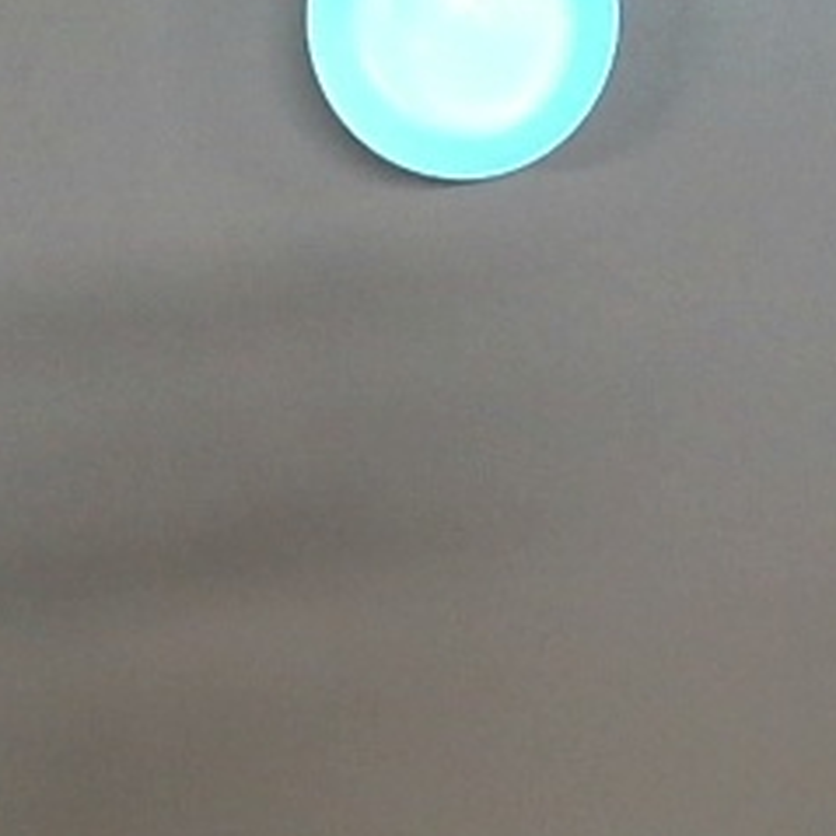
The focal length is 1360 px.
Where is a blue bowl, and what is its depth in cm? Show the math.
Pixel: (463, 15)
Opposite edges: (306, 17), (620, 17)
Apparent span = 620 - 306 = 314 px
Real span ≈ 12.4 cm
Depth = focal length × real span / apparent span = 1360 × 12.4 / 314 = 53.7 cm
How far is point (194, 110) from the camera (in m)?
0.569
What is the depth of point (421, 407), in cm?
60.4
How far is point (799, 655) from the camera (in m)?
0.633
